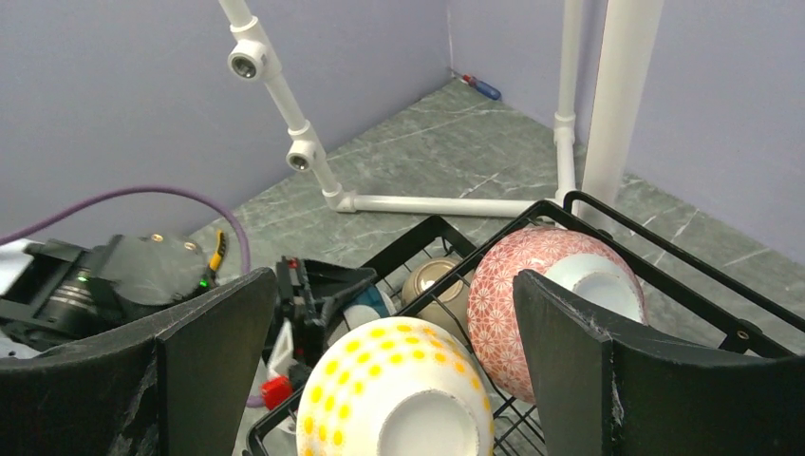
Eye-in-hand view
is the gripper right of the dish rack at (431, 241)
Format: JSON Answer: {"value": false}
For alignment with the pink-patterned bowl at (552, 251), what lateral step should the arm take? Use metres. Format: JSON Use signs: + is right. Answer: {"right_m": 0.088}
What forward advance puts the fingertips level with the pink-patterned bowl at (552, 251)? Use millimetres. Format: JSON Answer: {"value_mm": 62}
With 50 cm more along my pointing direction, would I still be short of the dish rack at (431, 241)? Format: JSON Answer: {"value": false}
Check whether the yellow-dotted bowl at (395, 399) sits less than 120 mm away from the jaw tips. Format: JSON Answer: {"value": true}
